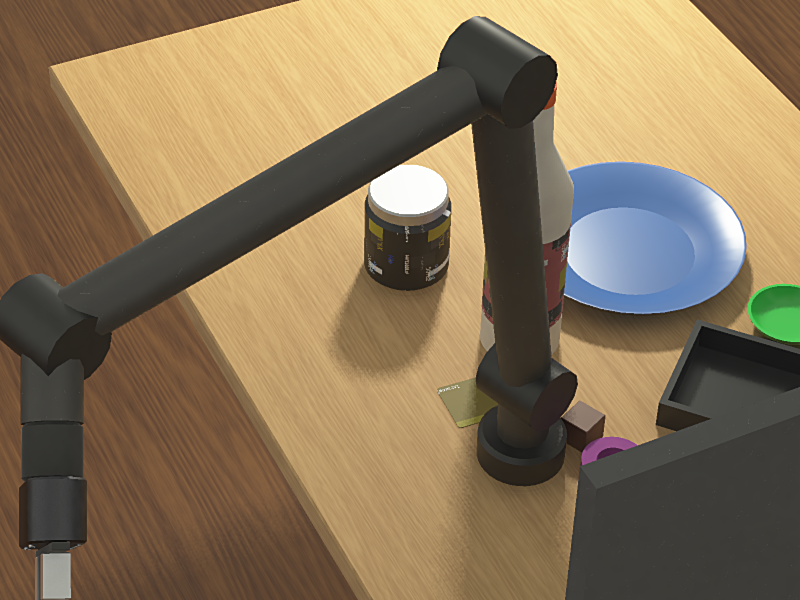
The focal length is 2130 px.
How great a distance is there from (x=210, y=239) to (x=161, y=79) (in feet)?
2.588

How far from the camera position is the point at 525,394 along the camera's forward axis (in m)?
1.818

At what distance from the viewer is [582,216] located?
2154 millimetres

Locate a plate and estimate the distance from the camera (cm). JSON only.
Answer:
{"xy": [649, 239], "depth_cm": 213.1}

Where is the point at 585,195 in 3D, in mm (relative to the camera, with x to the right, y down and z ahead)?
(188, -106, 2167)

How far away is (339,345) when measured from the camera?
6.621ft

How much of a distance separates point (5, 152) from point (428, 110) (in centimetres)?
203.5

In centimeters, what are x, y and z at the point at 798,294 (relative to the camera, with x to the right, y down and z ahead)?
(38.5, -0.5, 206.3)

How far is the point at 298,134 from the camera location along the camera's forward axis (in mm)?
2249

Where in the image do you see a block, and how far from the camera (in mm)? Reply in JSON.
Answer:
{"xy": [583, 425], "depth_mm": 1908}

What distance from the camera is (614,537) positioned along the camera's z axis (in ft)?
4.275

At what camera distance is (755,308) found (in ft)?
6.725

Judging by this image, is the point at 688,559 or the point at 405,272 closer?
the point at 688,559

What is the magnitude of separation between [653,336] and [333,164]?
22.73 inches

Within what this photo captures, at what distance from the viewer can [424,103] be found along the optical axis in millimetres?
1551

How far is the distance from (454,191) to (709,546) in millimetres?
881

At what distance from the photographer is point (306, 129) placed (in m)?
2.255

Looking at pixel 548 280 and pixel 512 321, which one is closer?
pixel 512 321

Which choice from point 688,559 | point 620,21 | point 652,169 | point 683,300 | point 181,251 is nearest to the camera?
point 688,559
